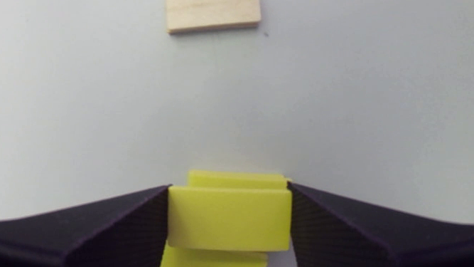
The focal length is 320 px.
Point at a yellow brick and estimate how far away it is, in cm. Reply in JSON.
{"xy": [229, 219], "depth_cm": 13.2}
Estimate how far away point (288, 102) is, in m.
0.14
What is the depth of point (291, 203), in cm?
13.2
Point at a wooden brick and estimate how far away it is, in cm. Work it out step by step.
Position in the image: (213, 5)
Endpoints: (165, 10), (260, 2)
Size in pixels = sqrt((260 - 165)**2 + (10 - 2)**2) = 95 px
Physical size ~ 4.0 cm
Distance from the camera = focal length * physical size / size in pixels = 320 * 4.0 / 95 = 13.5 cm
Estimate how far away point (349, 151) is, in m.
0.14
